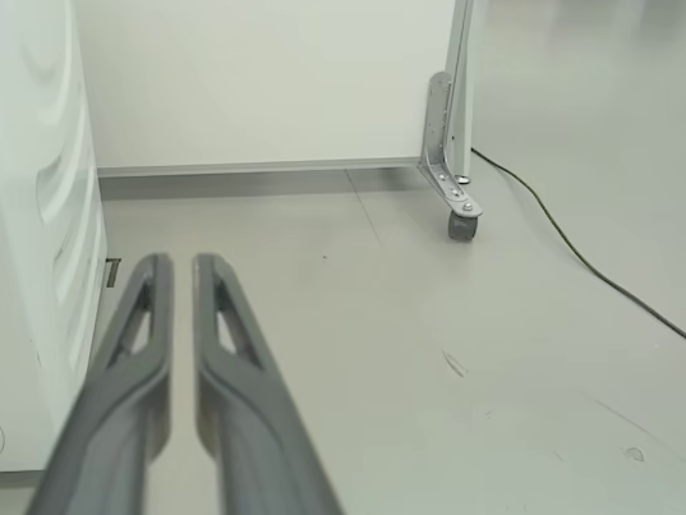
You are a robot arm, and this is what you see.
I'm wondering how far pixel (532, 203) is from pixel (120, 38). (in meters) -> 0.816 m
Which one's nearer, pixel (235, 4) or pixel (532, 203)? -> pixel (235, 4)
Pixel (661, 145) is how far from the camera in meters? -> 1.600 m
